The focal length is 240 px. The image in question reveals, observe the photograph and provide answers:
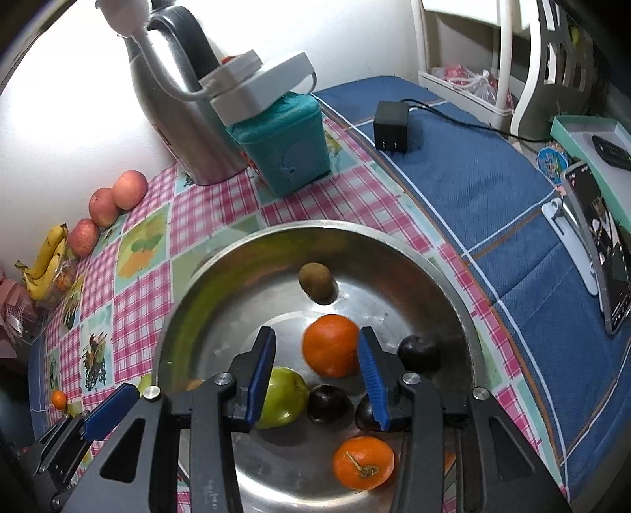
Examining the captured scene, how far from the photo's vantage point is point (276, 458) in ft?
0.445

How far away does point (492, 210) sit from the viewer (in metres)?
0.180

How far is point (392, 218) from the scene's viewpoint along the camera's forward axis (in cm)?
20.0

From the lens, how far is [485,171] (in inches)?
7.91

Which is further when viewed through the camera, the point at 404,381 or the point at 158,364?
the point at 158,364

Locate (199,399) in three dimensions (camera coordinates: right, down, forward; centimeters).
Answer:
(-3.7, 4.1, 6.3)

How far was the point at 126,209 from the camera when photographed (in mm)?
357

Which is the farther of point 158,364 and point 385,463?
point 158,364

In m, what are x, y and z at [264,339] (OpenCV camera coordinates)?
(-0.023, 0.031, 0.105)

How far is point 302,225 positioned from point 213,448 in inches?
6.08

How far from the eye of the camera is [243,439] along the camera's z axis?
147mm

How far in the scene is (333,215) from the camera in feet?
0.714

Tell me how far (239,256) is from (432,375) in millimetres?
167

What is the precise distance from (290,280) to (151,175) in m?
0.400

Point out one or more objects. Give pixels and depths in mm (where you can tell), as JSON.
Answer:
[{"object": "green fruit", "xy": [284, 399], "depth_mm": 123}, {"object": "steel bowl", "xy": [197, 284], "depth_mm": 181}, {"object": "orange", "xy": [331, 345], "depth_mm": 134}, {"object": "phone", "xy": [600, 253]}, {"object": "charger", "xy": [391, 126], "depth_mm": 212}]

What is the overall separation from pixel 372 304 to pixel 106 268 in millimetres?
396

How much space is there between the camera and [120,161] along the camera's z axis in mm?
316
